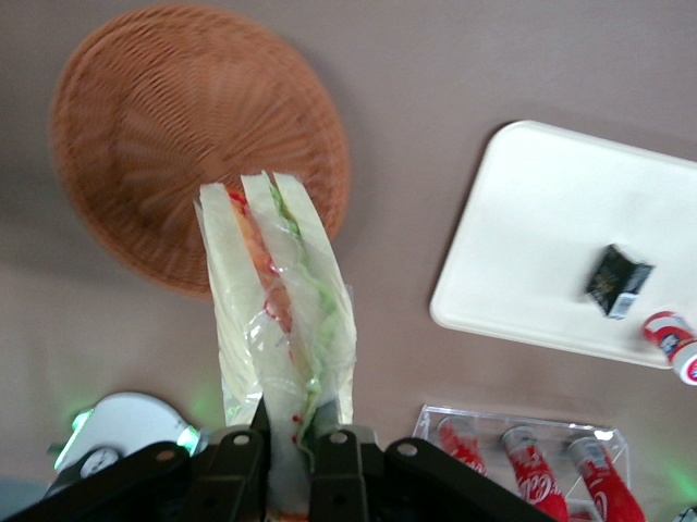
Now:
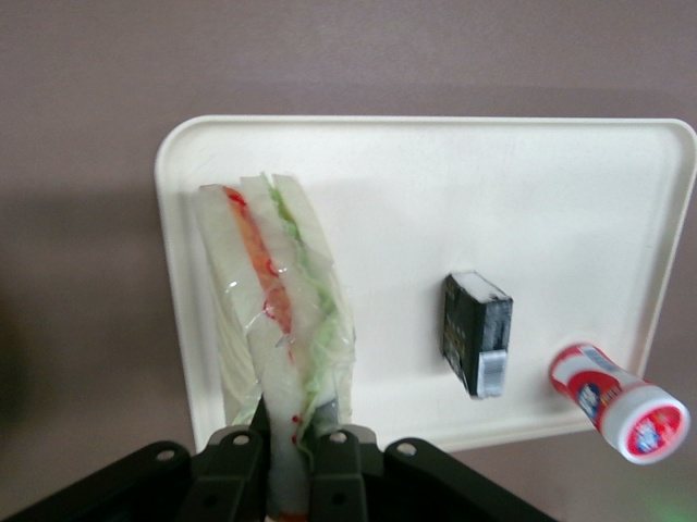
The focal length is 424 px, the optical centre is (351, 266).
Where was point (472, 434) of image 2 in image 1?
[579, 346]
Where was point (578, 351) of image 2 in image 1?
[670, 316]
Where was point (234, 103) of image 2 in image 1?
[542, 115]
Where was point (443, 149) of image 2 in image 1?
[644, 170]
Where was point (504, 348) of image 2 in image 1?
[637, 294]
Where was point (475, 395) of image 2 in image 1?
[607, 315]
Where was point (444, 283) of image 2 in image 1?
[608, 248]
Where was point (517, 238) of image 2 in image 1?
[663, 234]
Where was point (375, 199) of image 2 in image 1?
[591, 188]
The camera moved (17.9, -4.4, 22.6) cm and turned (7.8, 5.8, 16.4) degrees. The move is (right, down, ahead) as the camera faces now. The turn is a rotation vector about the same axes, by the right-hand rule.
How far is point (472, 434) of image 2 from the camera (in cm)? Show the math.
Match in image 1: (579, 346)
Lens distortion: small
Without the rotation = (579, 346) rotated by (-7.8, -5.8, -16.4) degrees = (552, 340)
Disparity in y = 340 - 434 = -94 px
Pixels from centre = 340 - 266 = 74 px
Depth = (focal length * move down - pixels from centre * move ahead) / disparity = (424 * (-4.4) - 74 * 22.6) / (-94) = (-1865.6 - 1672.4) / (-94) = -3538 / (-94) = 37.6 cm
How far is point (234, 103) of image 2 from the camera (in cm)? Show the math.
Match in image 1: (542, 115)
Lens distortion: small
Without the rotation = (542, 115) rotated by (-7.8, -5.8, -16.4) degrees = (448, 143)
Disparity in x = 448 - 234 = 214 px
Pixels from centre = 448 - 351 = 97 px
Depth = (focal length * move right - pixels from centre * move ahead) / disparity = (424 * 17.9 - 97 * 22.6) / 214 = (7589.6 - 2192.2) / 214 = 5397.4 / 214 = 25.2 cm
